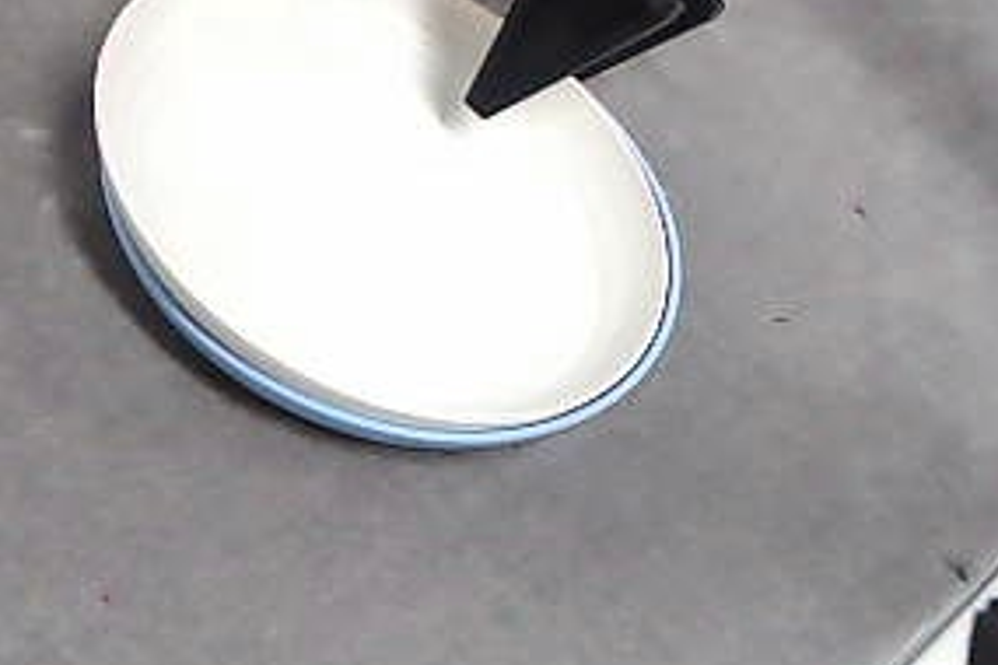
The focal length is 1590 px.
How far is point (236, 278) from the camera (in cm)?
49.9
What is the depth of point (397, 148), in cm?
55.5
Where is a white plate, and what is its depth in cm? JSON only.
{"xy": [425, 267], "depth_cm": 52.4}
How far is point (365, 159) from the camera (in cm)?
54.7
